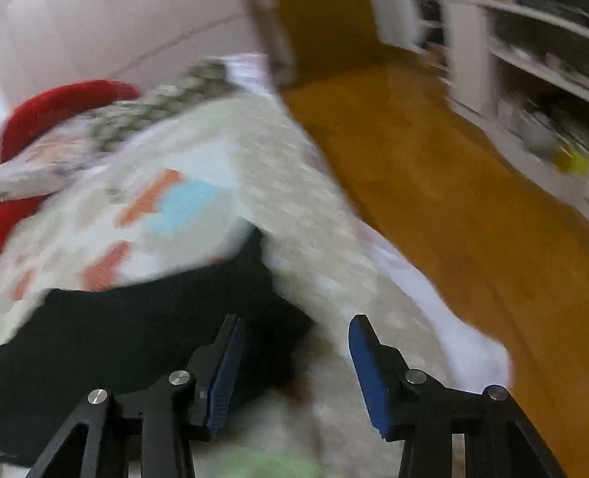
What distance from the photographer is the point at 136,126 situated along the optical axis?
60.3cm

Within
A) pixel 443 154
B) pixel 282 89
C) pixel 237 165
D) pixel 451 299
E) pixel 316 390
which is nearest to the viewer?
pixel 316 390

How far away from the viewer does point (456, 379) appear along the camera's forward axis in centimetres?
13.8

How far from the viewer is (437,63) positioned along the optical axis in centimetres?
156.9

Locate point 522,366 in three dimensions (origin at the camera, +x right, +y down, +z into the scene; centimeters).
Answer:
(59.6, 32.2, 50.8)

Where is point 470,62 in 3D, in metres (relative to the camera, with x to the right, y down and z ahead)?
(0.820, -0.834, 0.947)

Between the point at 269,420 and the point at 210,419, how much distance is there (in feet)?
0.336

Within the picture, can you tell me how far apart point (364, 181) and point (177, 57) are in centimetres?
164.5

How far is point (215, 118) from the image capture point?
48.9 cm

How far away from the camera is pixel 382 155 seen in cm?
121.5

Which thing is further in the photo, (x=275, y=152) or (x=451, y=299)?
(x=451, y=299)

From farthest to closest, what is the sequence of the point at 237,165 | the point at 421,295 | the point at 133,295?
the point at 237,165
the point at 133,295
the point at 421,295

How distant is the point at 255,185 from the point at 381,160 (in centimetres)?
101.8

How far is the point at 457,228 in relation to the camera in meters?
0.847

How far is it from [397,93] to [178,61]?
5.100ft

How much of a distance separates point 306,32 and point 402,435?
293.6 centimetres

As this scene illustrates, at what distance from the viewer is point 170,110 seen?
1.982 feet

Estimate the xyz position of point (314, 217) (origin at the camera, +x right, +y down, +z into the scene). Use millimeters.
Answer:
(19, -20, 266)

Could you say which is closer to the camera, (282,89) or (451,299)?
(451,299)

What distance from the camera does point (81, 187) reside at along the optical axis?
533 millimetres

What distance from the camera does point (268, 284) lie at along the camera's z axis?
0.212 metres

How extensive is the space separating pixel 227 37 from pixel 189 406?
2219mm

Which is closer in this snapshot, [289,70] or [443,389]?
[443,389]
